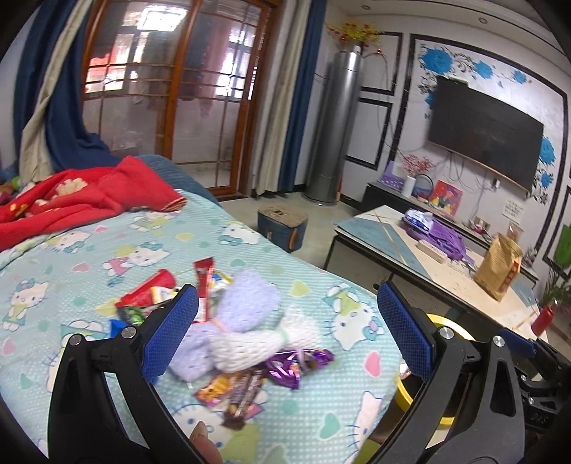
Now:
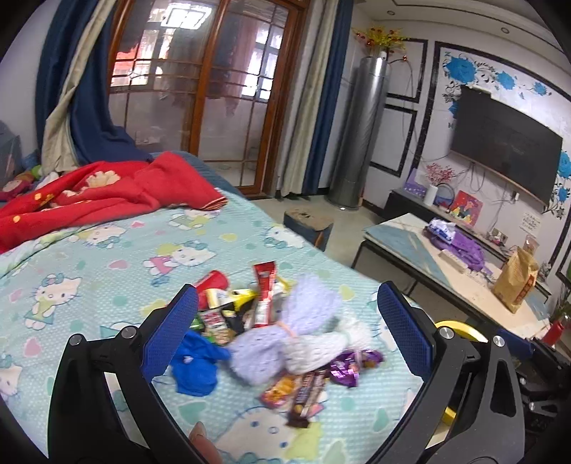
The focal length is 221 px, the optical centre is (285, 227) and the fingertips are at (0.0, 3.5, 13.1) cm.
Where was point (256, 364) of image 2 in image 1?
[185, 360]
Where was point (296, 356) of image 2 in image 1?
[220, 354]
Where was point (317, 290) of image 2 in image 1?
[257, 286]
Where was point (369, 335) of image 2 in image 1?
[320, 333]
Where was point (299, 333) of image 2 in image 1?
[233, 330]
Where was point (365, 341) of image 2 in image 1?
[313, 340]
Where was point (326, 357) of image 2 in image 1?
[254, 355]
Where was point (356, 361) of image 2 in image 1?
[298, 361]
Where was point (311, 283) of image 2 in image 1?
[250, 279]
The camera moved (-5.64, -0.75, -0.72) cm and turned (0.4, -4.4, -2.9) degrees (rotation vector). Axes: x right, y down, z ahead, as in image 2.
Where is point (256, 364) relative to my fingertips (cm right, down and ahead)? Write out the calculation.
In image 1: (185, 360)
Lens distortion: too large to triangulate
Depth ≈ 16.9 cm
Right of the camera ≈ -2.6 cm
Down from the camera ≈ 12.3 cm
From the fingertips = (right, down, depth) - fingertips = (-2.6, 12.3, 16.9) - (0.0, 3.5, 13.1) = (-2.6, 8.8, 3.8) cm
If I closed now, would that point be between the fingertips? no
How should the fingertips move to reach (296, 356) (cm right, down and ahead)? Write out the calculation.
In image 1: (220, 354)
Lens distortion: too large to triangulate
Depth ≈ 16.6 cm
Right of the camera ≈ 1.0 cm
Down from the camera ≈ 11.1 cm
From the fingertips = (right, down, depth) - fingertips = (1.0, 11.1, 16.6) - (0.0, 3.5, 13.1) = (1.0, 7.6, 3.5) cm
If I closed now, would that point be between the fingertips? no
